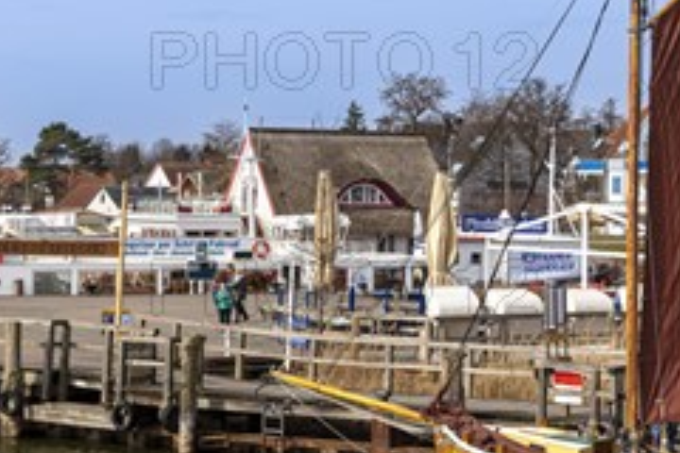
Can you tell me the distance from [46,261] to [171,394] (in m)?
34.4

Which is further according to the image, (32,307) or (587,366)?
(32,307)

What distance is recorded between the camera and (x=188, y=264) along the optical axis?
65705mm

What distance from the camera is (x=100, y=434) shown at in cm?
3516

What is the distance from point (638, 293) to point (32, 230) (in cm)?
5151

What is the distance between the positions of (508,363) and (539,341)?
102 inches

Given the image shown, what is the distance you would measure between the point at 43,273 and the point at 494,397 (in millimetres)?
36727

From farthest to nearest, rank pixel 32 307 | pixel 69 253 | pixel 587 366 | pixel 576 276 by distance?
pixel 69 253 → pixel 32 307 → pixel 576 276 → pixel 587 366

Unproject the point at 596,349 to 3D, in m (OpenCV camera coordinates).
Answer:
(5.04, 2.42, 32.42)

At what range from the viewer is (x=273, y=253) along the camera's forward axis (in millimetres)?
61481

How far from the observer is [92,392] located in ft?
122

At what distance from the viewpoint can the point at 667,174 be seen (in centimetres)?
2430

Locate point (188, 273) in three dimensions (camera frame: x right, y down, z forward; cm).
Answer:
(-600, 184, 6629)

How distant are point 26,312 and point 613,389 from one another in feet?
101

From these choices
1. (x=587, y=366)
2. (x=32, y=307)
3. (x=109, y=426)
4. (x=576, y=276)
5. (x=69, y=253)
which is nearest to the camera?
(x=587, y=366)

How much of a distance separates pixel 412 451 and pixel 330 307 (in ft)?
46.3

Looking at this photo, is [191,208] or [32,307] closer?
[32,307]

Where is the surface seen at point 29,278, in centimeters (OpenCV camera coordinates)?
(-1202, 201, 6518)

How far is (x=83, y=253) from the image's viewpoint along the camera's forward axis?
6951cm

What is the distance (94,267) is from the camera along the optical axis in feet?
217

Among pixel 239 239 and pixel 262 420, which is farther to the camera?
pixel 239 239

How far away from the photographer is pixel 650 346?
2465 centimetres

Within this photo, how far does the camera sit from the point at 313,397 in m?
32.3
